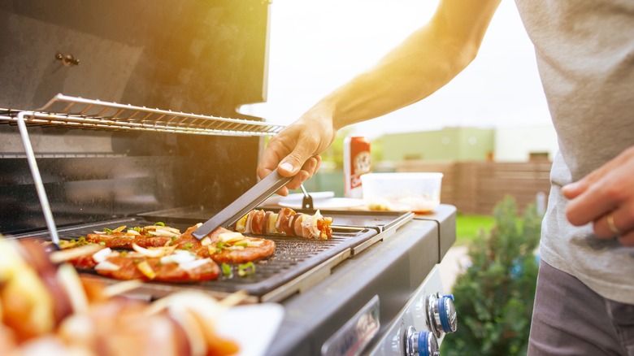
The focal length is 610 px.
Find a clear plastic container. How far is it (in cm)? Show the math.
Pixel: (402, 191)
Edges: (363, 191), (440, 191)
Size in pixels = 440 - 363 = 77 px
Real size ≈ 17.0 cm
Depth = focal length * real size / size in pixels = 610 * 17.0 / 77 = 134.7 cm
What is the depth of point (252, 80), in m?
1.323
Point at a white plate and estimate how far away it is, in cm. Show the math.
Pixel: (325, 203)
Edges: (279, 204), (363, 202)
Size in pixels = sqrt((363 - 279)^2 + (204 - 202)^2) = 84 px
Real size ≈ 19.4 cm
Depth = focal length * real size / size in pixels = 610 * 19.4 / 84 = 140.9 cm
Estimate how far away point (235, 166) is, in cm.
134.8
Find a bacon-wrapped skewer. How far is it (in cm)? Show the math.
Pixel: (285, 223)
Edges: (236, 222), (329, 226)
Size in pixels = sqrt((329 - 236)^2 + (226 - 222)^2) = 93 px
Real size ≈ 16.3 cm
Depth = focal length * real size / size in pixels = 610 * 16.3 / 93 = 106.9 cm
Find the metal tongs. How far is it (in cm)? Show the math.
Pixel: (244, 203)
Edges: (195, 236), (291, 176)
Size in pixels = sqrt((291 - 195)^2 + (236 - 176)^2) = 113 px
Real size ≈ 17.3 cm
Depth = focal length * real size / size in pixels = 610 * 17.3 / 113 = 93.4 cm
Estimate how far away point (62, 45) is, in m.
1.081
